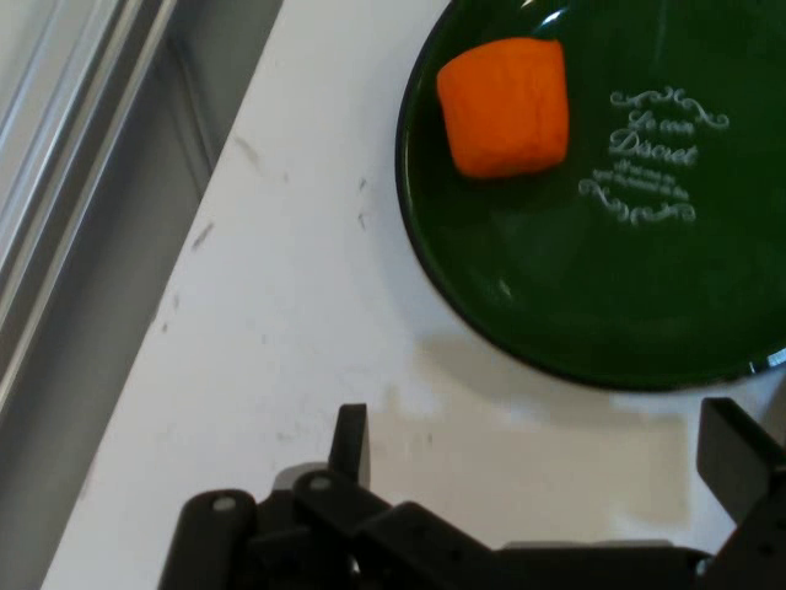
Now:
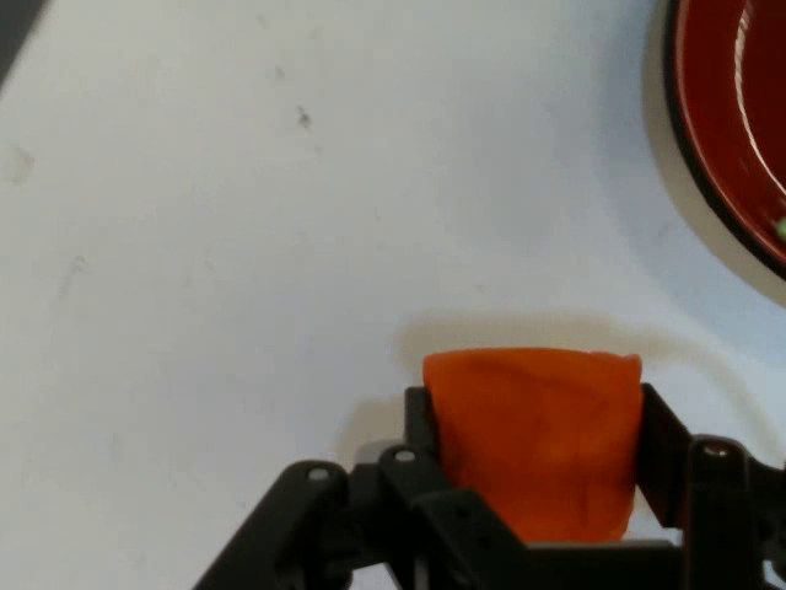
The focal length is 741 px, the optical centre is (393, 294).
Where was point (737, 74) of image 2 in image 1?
out of view
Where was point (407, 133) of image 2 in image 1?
out of view
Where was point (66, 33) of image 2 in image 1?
[121, 489]
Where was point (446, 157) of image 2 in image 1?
out of view
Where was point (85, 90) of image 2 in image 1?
[146, 553]
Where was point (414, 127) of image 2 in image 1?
out of view
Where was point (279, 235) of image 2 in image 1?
out of view
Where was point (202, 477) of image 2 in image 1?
out of view
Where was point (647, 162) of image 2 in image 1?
out of view
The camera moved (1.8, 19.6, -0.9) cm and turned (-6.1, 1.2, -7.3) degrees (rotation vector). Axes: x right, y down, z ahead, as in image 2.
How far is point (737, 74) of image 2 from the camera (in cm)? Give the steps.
In image 1: out of view, so can't triangulate
Estimated depth ≈ 32.5 cm
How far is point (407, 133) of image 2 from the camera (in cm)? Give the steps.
In image 1: out of view, so can't triangulate
Estimated depth ≈ 37.2 cm
